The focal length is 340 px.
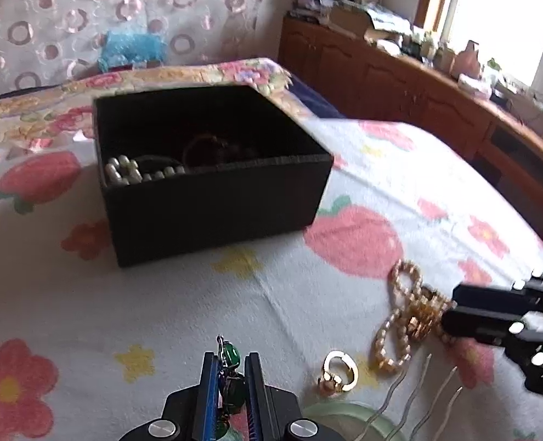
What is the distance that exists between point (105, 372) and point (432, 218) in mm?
273

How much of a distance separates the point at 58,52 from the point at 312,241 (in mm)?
1980

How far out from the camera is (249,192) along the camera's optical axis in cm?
18.0

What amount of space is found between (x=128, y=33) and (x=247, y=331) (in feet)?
6.685

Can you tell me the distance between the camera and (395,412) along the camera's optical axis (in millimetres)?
138

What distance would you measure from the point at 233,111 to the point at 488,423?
0.288 meters

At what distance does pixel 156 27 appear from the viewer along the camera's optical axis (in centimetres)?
168.6

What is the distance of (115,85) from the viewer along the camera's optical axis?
1.092m

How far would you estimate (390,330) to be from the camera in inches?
6.92

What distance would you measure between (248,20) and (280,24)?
24.1 centimetres

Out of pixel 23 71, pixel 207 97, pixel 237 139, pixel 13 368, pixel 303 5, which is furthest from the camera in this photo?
pixel 303 5

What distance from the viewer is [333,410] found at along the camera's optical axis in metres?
0.134

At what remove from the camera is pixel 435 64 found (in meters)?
1.525

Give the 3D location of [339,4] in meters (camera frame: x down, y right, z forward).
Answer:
(-1.222, 0.407, 1.586)

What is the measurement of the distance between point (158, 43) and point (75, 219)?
1900mm

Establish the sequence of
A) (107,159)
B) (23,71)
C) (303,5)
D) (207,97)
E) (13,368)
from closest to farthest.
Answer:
(13,368) → (107,159) → (207,97) → (23,71) → (303,5)

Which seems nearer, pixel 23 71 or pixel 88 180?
pixel 88 180

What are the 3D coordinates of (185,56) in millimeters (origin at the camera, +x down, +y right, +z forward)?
(-1029, -488, 1862)

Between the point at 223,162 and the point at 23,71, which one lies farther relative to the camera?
the point at 23,71

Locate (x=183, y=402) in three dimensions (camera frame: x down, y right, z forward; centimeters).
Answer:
(5.2, -2.5, 8.4)

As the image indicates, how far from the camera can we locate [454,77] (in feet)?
4.541

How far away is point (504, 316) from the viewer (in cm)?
15.2

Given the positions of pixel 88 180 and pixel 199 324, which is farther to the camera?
pixel 88 180
